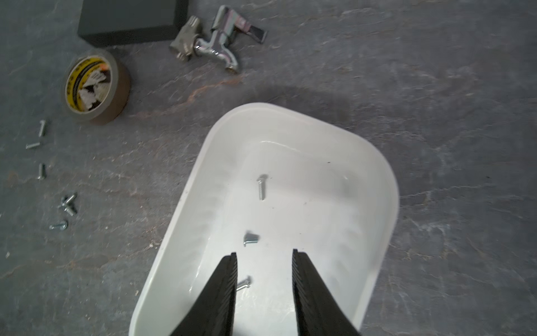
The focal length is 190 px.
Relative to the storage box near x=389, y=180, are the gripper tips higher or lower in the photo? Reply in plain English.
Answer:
In the photo, the gripper tips appear lower than the storage box near x=389, y=180.
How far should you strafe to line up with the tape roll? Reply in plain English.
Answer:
Roughly 25.6 centimetres to the left.
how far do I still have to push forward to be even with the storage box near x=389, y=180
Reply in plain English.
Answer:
About 5.7 centimetres along the axis.
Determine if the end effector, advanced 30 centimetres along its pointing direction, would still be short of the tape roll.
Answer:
No.
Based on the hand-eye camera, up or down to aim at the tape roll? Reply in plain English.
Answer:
Looks like up.
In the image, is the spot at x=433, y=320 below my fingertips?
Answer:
Yes.
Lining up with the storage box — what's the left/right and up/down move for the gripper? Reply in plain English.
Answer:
Slide 9.1 centimetres to the right and 1.5 centimetres up.
